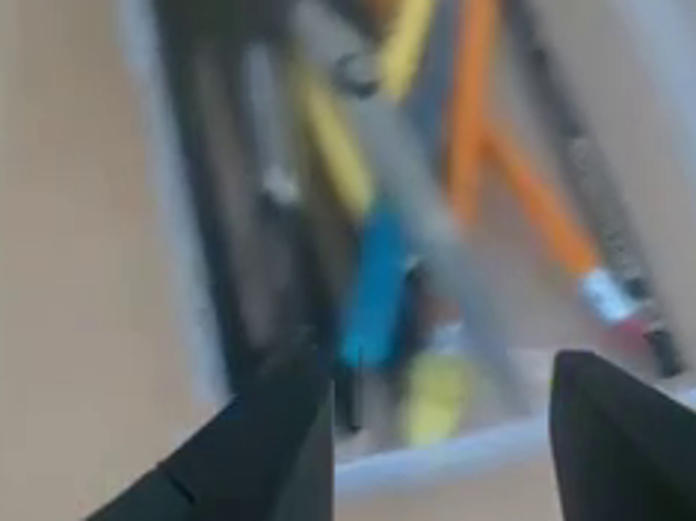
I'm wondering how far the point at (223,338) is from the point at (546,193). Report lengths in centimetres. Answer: 9.1
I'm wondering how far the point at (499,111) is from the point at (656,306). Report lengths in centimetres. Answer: 6.8
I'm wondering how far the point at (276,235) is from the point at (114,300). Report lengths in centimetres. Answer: 4.0
